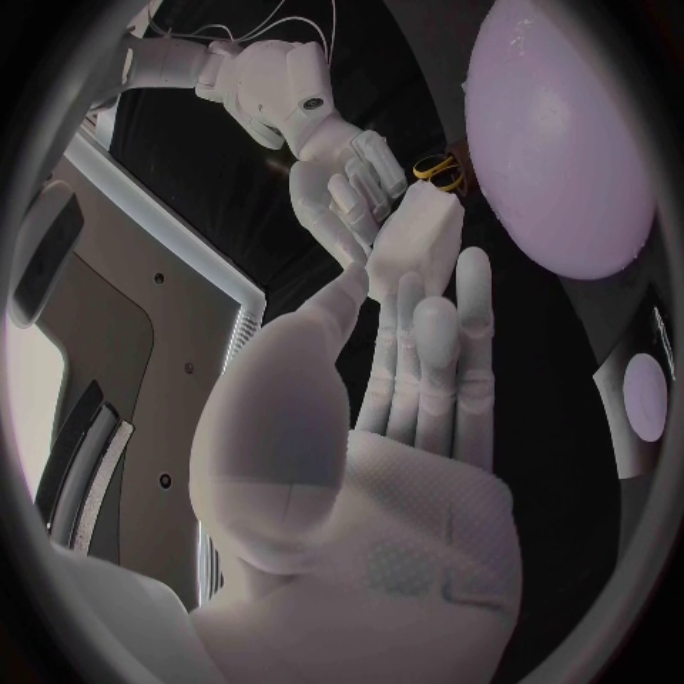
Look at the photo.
range to point (x=274, y=251): 4 feet
point (x=282, y=280) observed depth: 5 feet
distance camera to point (x=234, y=247): 4 feet
the yellow-handled scissors at (x=438, y=171) distance from point (x=234, y=247): 5 feet
